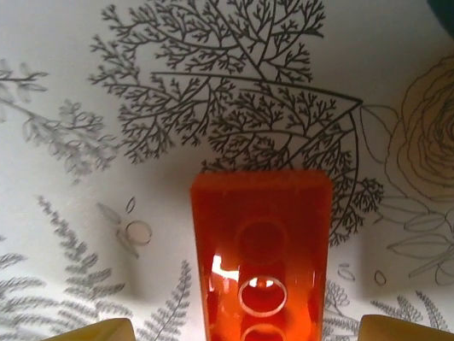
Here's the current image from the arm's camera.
Q1. Would moving the gripper 2.9 centimetres in its pointing direction leave it still before the floral cloth at 69,104?
A1. Nope.

Q2. how far left-right is the floral cloth at 69,104 relative to the hand
Answer in centimeters. Number only. Positive means right.
A2. -4

Q3. According to the camera on the gripper, do we move up or down to point at the glossy orange brick at 261,281?
A3. up

